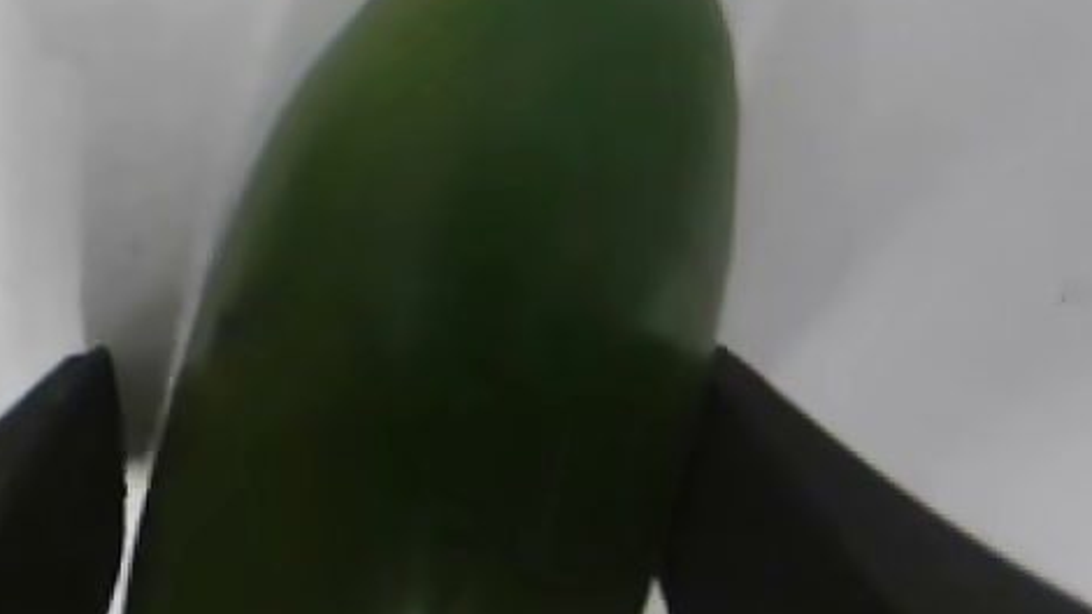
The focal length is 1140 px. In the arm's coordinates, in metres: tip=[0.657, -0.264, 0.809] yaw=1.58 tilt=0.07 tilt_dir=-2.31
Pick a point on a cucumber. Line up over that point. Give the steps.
Cucumber: pixel (451, 370)
Where the gripper would land: (386, 425)
Offset right in the picture ≈ 0.005 m
Offset up in the picture ≈ 0.019 m
Picture right, in the arm's axes = (cos(yaw), sin(yaw)) = (cos(1.58), sin(1.58)) = (-0.009, 1.000)
Picture up, in the arm's axes = (-sin(yaw), cos(yaw)) = (-1.000, -0.009)
Move = offset right × picture right + offset up × picture up = 0.005 × (-0.009, 1.000) + 0.019 × (-1.000, -0.009) = (-0.019, 0.005) m
New position = tip + move = (0.657, -0.264) + (-0.019, 0.005) = (0.638, -0.259) m
Distance to move = √((-0.019)² + 0.005²) = 0.01965 m
Lined up already (within 0.02 m)? 0.01965 < 0.02, so yes
